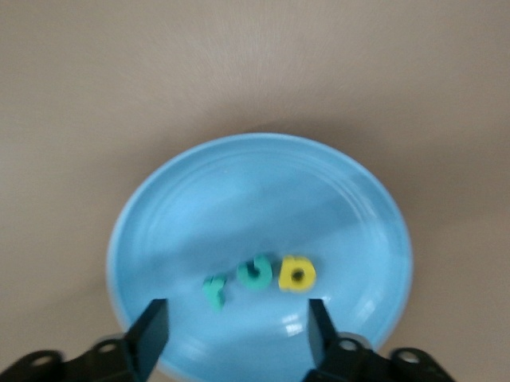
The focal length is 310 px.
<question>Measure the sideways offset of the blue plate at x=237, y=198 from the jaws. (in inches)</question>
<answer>left 0.1</answer>
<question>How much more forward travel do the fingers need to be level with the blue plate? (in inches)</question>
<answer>1.8</answer>
